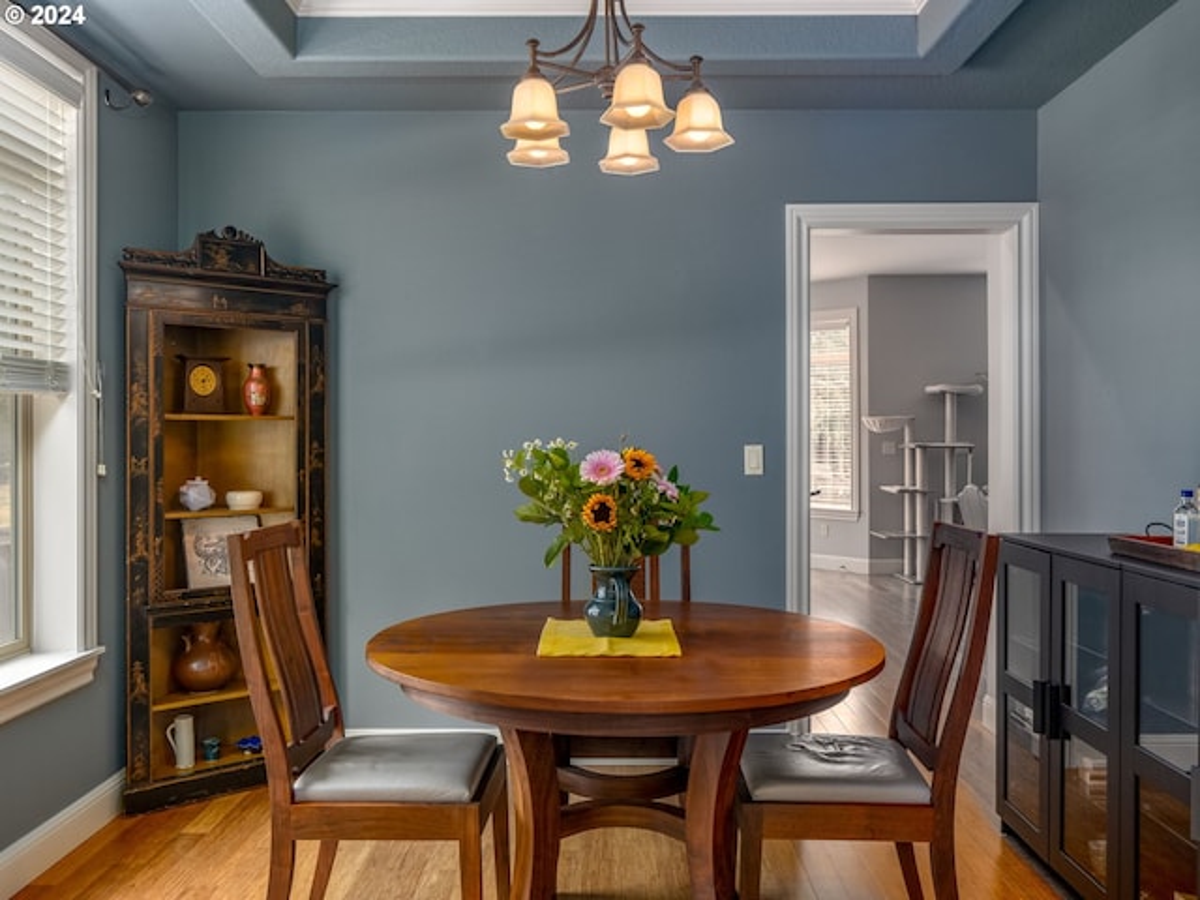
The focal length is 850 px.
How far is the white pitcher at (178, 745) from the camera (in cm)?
289.1
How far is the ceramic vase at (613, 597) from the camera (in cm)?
188.9
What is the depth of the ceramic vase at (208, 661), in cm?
293.2
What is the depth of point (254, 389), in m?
3.049
